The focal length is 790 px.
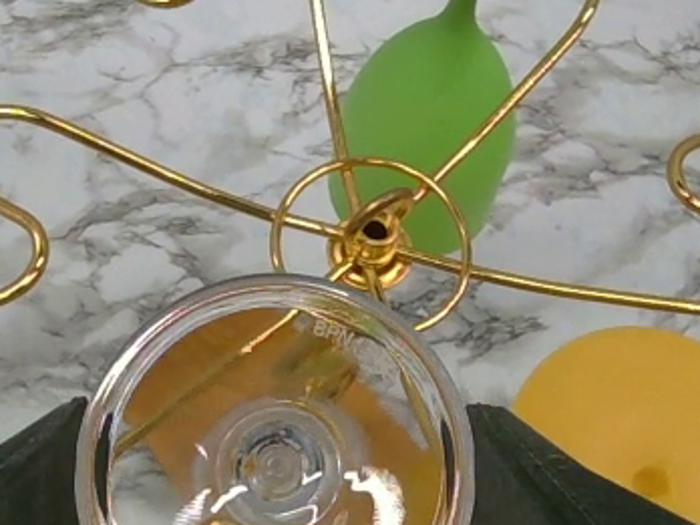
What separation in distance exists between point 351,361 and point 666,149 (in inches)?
22.86

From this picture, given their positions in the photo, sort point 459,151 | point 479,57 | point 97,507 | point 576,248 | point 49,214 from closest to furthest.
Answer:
point 97,507, point 459,151, point 479,57, point 49,214, point 576,248

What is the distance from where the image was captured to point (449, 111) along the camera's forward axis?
12.38 inches

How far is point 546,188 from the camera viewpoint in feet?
2.042

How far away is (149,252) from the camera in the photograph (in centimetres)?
55.6

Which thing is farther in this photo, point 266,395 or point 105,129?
point 105,129

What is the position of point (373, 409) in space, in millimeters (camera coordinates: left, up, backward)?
(-4, -27, -142)

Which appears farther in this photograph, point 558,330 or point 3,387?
point 558,330

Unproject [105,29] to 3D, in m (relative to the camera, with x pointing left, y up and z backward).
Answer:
(0.192, 0.182, -0.625)

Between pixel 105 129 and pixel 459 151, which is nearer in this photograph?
pixel 459 151

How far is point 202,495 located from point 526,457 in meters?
0.059

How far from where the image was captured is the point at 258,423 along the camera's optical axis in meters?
0.142

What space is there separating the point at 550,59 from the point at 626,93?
0.462m

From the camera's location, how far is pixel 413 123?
12.53 inches

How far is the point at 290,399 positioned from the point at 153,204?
1.483 feet

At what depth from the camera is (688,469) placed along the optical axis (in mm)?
186

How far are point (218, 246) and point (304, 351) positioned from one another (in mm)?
431

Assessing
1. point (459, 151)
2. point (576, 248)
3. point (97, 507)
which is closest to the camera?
point (97, 507)

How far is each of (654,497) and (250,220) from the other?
1.402ft

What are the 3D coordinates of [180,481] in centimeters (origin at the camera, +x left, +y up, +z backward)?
(3.0, -3.9, -13.7)

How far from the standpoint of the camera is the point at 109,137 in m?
0.587

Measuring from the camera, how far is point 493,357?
560 mm

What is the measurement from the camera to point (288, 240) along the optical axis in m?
0.574
